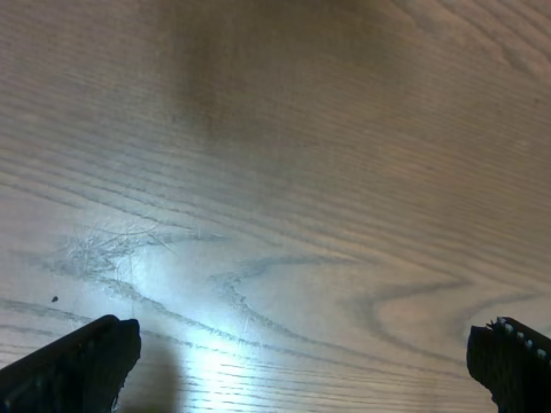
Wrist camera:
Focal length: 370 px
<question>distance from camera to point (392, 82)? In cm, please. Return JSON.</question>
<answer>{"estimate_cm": 26.7}</answer>
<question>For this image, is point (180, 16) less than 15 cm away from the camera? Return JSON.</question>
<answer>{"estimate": false}</answer>
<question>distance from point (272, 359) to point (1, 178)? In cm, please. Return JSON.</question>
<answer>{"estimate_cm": 22.1}</answer>
